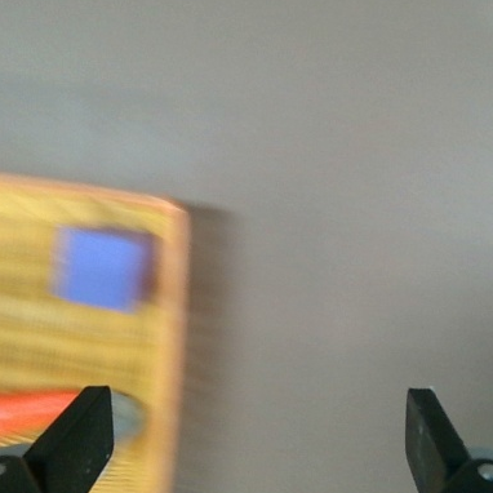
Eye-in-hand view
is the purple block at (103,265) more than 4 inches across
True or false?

false

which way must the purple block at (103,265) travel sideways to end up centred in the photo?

right

